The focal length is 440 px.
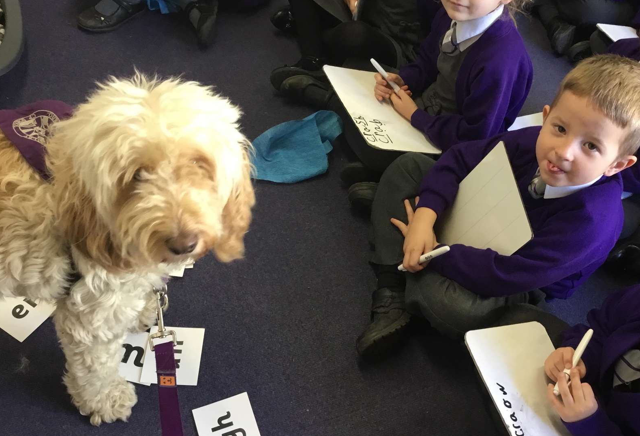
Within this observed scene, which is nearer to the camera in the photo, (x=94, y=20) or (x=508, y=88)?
(x=508, y=88)

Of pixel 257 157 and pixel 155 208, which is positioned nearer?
pixel 155 208

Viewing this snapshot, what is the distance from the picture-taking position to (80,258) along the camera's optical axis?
842mm

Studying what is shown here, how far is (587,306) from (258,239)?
1.20 m

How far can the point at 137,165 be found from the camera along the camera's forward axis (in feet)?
2.50

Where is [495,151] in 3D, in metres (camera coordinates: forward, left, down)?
(1.22, -0.48, -0.18)

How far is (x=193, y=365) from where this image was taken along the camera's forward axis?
1.29 meters

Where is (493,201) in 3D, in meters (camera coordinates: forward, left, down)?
(1.20, -0.47, -0.04)

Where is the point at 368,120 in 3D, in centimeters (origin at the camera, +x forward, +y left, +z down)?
(161, -18, -36)

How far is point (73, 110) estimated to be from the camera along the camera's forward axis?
0.95 m

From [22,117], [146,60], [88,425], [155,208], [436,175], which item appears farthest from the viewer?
[146,60]

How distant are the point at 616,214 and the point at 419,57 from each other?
97cm

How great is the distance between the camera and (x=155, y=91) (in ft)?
2.62

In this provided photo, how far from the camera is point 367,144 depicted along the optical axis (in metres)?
1.65

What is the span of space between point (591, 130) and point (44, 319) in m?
1.54

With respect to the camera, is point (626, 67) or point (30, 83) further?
point (30, 83)

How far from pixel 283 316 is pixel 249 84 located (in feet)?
3.71

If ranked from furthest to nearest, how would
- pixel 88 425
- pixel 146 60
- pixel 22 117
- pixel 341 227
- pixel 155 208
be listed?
pixel 146 60, pixel 341 227, pixel 88 425, pixel 22 117, pixel 155 208

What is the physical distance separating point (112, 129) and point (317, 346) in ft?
3.00

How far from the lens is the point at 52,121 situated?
937 millimetres

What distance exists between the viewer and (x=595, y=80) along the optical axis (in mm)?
1026

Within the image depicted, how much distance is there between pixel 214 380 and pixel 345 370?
390mm

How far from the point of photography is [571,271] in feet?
3.80
